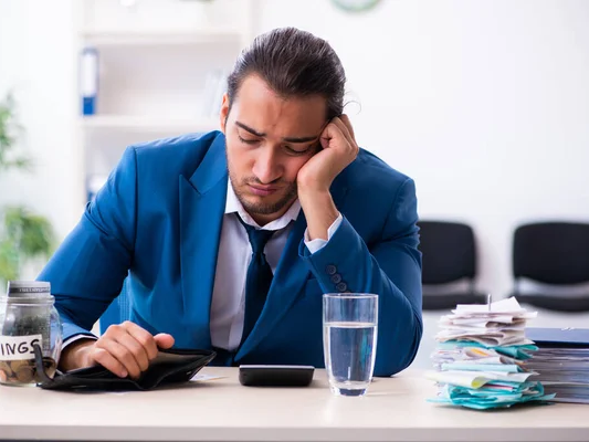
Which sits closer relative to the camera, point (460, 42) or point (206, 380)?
point (206, 380)

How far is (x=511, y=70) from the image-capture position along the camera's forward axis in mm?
4819

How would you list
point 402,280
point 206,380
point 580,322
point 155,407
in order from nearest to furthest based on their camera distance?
point 155,407 → point 206,380 → point 402,280 → point 580,322

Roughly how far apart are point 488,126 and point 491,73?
0.29 metres

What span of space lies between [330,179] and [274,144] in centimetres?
13

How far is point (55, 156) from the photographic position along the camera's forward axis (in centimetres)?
484

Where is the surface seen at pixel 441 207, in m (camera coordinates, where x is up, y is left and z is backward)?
(0.08, -0.80, -4.85)

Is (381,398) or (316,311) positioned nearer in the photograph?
(381,398)

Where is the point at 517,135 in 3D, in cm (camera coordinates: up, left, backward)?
(47, -122, -483)

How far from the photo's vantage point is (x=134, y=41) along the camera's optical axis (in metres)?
4.59

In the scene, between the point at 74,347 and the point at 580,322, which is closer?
the point at 74,347

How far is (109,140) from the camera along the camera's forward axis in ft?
15.5

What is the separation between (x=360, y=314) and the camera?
1.31 metres

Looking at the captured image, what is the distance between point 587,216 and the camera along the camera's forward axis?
4.81m

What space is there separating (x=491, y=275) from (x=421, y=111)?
98cm

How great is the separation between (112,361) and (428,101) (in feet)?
12.3

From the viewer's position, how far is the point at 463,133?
4.85m

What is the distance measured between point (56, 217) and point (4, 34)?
1.05 metres

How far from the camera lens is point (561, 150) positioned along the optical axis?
482 centimetres

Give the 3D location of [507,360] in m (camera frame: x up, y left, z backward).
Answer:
(-0.20, -0.31, -1.28)

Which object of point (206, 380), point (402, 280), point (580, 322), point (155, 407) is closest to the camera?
point (155, 407)

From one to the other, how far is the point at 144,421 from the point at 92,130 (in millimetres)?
3777

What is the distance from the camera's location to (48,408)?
115cm
